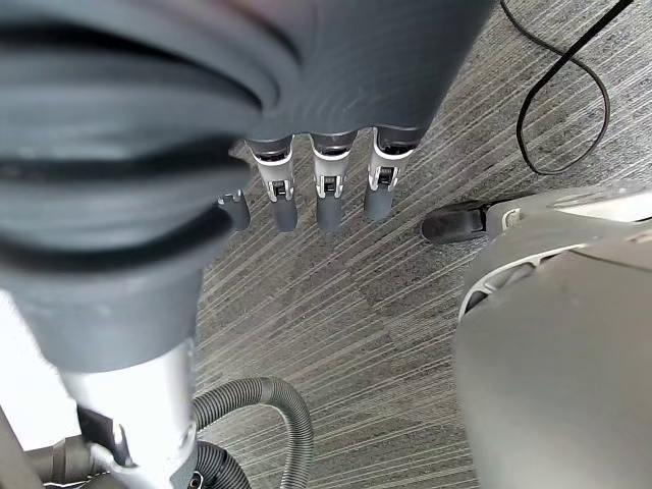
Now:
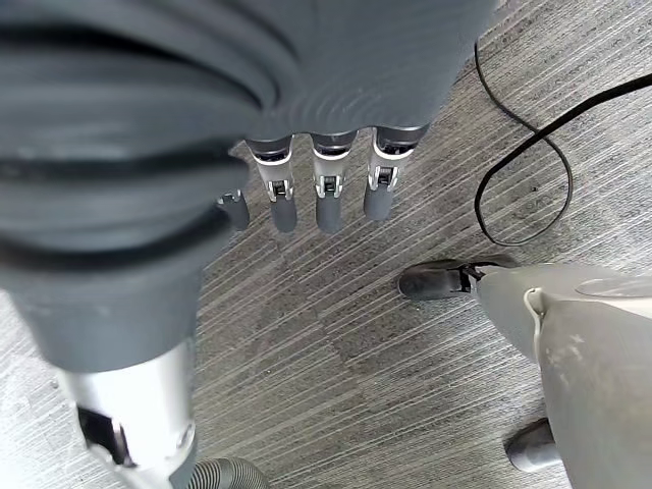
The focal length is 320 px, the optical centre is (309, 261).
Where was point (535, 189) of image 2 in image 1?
[562, 120]
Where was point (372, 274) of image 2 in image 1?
[395, 221]
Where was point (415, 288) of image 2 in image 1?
[436, 232]
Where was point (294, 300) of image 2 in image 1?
[323, 251]
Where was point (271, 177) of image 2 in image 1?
on the gripper
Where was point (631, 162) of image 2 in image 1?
out of view
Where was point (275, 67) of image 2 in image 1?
on the gripper
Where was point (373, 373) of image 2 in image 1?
[398, 315]
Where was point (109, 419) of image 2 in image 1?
on the gripper
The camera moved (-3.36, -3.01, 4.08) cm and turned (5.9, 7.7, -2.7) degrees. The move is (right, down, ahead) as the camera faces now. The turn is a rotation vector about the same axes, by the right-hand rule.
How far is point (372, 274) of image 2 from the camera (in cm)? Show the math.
Same point in image 1: (395, 221)
Lens distortion: small
With the camera's turn undone = (395, 221) rotated by (-5.9, -7.7, 2.7) degrees = (351, 258)
Disparity in x = 351 - 372 = -21 px
Pixels from centre = 351 - 309 = 42 px
Depth = (focal length · move right - pixels from centre · move ahead) / disparity = (320 · (-3.36) - 42 · 4.08) / (-21) = (-1075.2 - 171.36) / (-21) = -1246.56 / (-21) = 59.4 cm
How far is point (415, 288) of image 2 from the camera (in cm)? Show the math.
Same point in image 1: (436, 232)
Lens distortion: small
With the camera's turn undone = (436, 232) rotated by (-5.9, -7.7, 2.7) degrees = (389, 270)
Disparity in x = 389 - 415 = -26 px
Pixels from centre = 389 - 309 = 80 px
Depth = (focal length · move right - pixels from centre · move ahead) / disparity = (320 · (-3.36) - 80 · 4.08) / (-26) = (-1075.2 - 326.4) / (-26) = -1401.6 / (-26) = 53.9 cm
